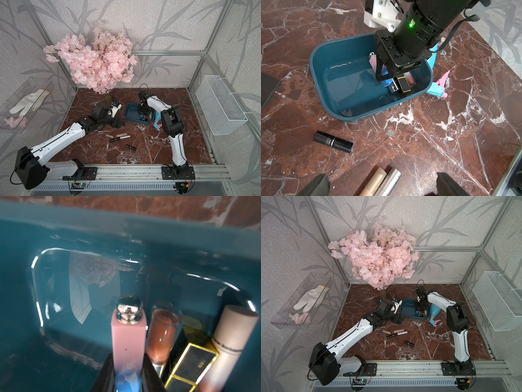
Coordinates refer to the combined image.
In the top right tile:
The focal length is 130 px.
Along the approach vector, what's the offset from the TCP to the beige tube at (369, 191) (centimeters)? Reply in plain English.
Something like 8.5 cm.
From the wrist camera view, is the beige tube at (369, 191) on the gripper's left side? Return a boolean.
True
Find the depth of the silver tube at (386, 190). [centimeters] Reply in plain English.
It's about 24.2 cm away.
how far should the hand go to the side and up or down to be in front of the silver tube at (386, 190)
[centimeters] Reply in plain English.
0.8 cm right and 15.2 cm down to line up with the silver tube at (386, 190).
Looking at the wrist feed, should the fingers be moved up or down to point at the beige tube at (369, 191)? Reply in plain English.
Needs to go down.
